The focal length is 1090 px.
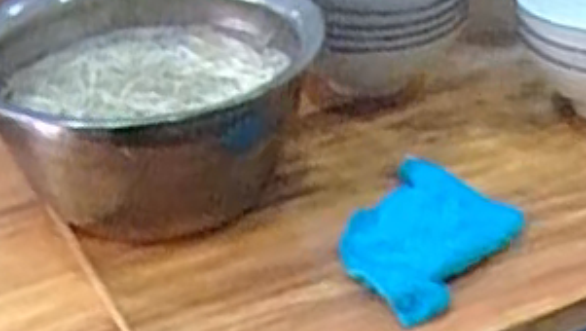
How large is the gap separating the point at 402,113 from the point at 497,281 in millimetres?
308

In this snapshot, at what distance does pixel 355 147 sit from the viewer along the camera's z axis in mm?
1050

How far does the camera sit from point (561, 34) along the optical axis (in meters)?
0.974

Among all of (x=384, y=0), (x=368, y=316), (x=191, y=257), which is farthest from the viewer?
(x=384, y=0)

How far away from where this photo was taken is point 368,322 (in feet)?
2.644

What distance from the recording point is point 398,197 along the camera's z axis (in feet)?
2.964

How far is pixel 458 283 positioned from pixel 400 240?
2.37 inches

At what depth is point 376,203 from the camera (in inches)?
36.16

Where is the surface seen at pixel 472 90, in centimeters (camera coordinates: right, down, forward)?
(18.3, -7.7, 110.5)

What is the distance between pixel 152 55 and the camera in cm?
99.5

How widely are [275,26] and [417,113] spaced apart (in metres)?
0.213

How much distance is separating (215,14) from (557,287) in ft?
1.329

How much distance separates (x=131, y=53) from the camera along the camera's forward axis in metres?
0.994

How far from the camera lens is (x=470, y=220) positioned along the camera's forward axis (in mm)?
885

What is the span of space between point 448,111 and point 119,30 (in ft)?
1.090

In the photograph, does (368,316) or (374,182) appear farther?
(374,182)

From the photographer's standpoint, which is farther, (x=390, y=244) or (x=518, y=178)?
(x=518, y=178)

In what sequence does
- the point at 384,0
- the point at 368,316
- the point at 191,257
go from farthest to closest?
the point at 384,0, the point at 191,257, the point at 368,316

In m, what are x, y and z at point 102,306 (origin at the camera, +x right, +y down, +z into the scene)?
(-0.144, 0.107, 0.835)

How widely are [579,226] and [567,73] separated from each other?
0.170m

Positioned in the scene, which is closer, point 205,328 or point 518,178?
point 205,328

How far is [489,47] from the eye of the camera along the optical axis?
1.186m

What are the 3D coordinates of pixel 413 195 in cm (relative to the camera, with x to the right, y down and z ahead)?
(10.0, 2.5, 89.7)
